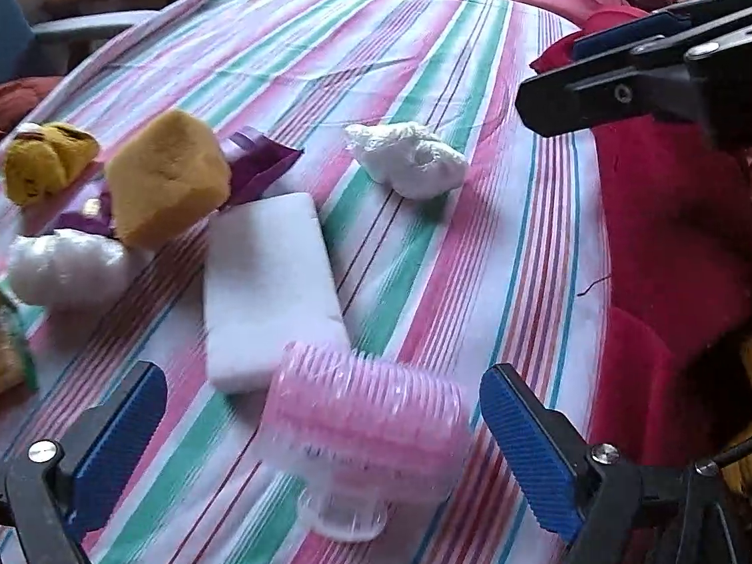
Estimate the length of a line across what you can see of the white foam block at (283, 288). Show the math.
Actual span: about 5.8 cm
Opposite edges: (204, 308), (332, 276)
Span in the image = sqrt((332 - 204)^2 + (308 - 276)^2) = 132 px
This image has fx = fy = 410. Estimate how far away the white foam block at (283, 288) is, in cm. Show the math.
Depth = focal length * actual span / span in the image = 410 * 5.8 / 132 = 18.0 cm
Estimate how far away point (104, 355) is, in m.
0.178
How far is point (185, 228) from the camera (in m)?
0.194
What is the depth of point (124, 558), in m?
0.114
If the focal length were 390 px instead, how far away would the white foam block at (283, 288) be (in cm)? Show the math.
Depth = focal length * actual span / span in the image = 390 * 5.8 / 132 = 17.1 cm
